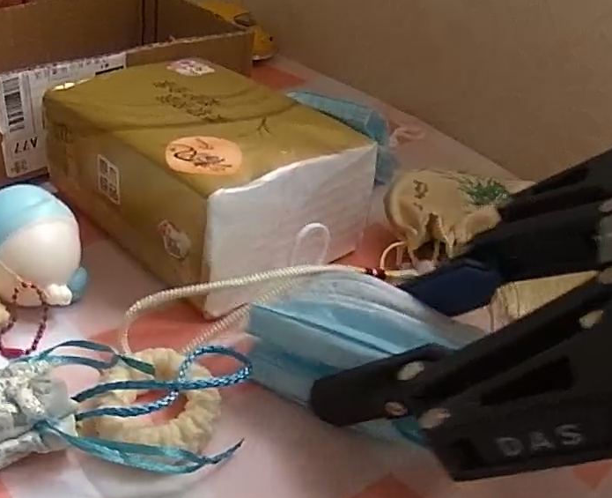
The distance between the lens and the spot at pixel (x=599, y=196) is 0.203 m.
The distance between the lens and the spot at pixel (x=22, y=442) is 0.179 m.
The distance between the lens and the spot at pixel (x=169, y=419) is 0.204 m.
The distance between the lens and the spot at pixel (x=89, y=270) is 0.279 m.
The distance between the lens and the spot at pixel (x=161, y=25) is 0.458 m.
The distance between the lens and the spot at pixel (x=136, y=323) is 0.256 m.
